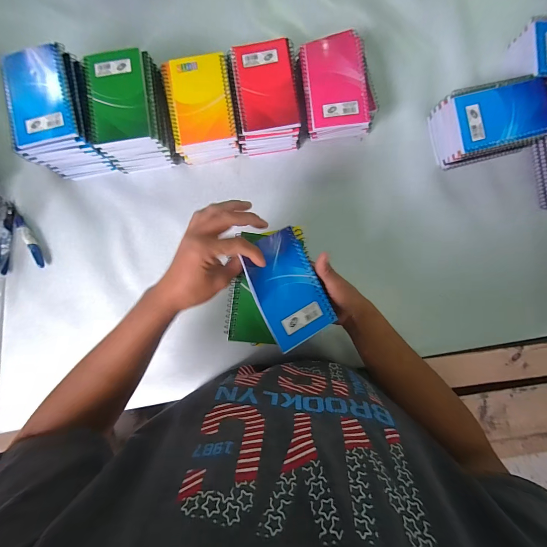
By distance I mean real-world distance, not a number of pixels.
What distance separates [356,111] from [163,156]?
296 mm

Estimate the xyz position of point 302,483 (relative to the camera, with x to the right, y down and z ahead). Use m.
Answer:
(0.020, 0.145, 0.193)

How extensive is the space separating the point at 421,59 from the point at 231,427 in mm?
616

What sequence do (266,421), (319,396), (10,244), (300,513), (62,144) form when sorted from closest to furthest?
(300,513), (266,421), (319,396), (62,144), (10,244)

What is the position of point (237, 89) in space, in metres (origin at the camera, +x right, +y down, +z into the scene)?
(-0.052, -0.268, 0.405)

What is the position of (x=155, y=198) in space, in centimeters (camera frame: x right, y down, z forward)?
(-19.7, -12.6, 46.8)

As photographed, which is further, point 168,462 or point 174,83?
point 174,83

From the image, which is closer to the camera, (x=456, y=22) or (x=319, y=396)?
(x=319, y=396)

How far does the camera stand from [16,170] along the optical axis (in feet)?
1.547

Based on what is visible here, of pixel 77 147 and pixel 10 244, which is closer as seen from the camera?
pixel 77 147

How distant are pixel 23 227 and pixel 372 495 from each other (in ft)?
1.948

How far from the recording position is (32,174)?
466 millimetres

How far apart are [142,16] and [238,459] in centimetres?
67.3

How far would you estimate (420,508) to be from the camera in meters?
0.183

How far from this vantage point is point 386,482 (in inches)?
7.63

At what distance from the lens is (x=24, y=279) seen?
0.461 meters

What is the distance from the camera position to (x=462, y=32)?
0.466 meters

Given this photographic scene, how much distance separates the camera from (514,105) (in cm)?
39.7

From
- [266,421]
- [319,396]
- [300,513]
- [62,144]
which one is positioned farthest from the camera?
[62,144]

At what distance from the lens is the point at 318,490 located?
0.187 metres

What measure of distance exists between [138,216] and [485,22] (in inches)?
25.80

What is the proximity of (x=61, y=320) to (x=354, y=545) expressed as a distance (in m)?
0.505

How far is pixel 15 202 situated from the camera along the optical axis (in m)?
0.472
